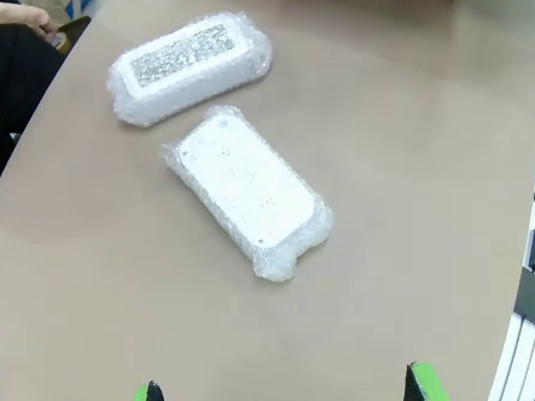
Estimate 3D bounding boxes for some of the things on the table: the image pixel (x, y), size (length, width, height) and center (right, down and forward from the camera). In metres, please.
- bubble-wrapped white box: [156, 80]; [0.175, 0.083, 0.051]; [-0.085, -0.145, 0.468] m

